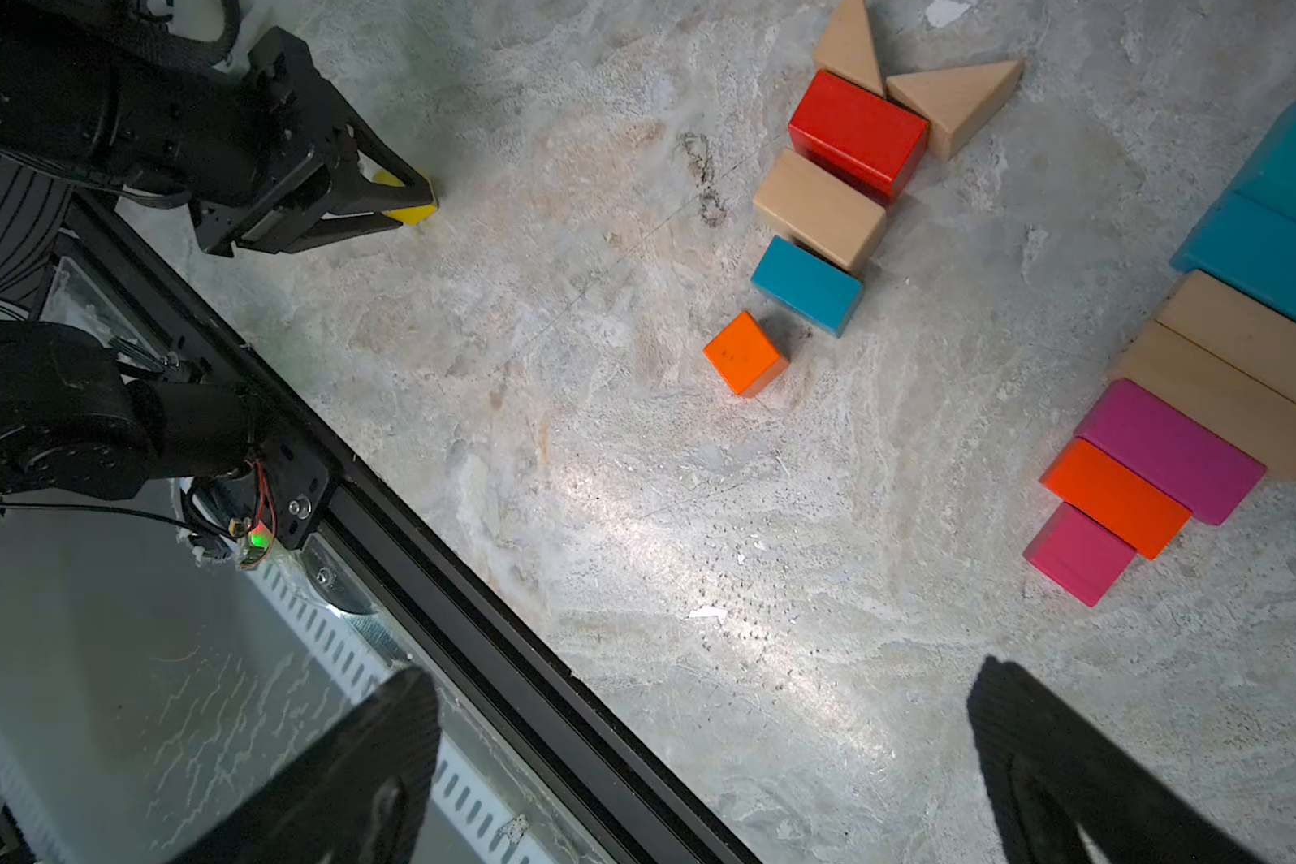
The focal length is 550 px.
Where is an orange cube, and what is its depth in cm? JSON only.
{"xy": [744, 355], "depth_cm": 28.5}
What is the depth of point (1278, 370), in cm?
22.3
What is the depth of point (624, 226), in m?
0.329
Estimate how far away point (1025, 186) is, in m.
0.268
